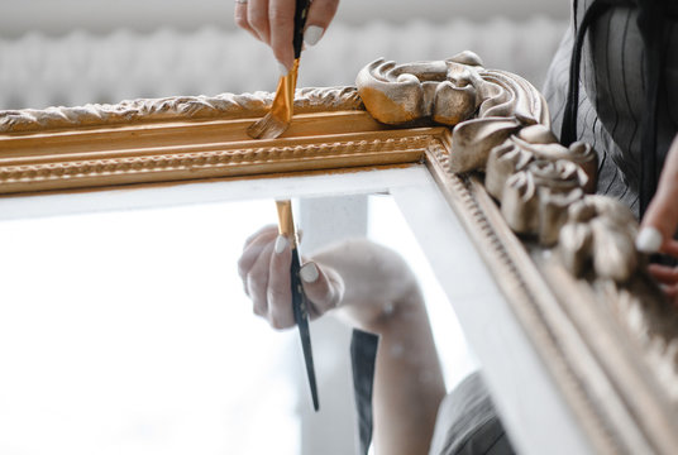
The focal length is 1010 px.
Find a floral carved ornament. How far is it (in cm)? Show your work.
Position in the image: (510, 156)
Edges: (378, 60), (636, 262)
Size in pixels = sqrt((636 - 378)**2 + (262 - 60)**2) = 328 px
Real size ~ 27.0 cm
Depth = focal length * real size / size in pixels = 1010 * 27.0 / 328 = 83.1 cm
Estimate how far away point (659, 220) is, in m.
0.69
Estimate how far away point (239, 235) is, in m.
0.88
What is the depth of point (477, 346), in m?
0.71
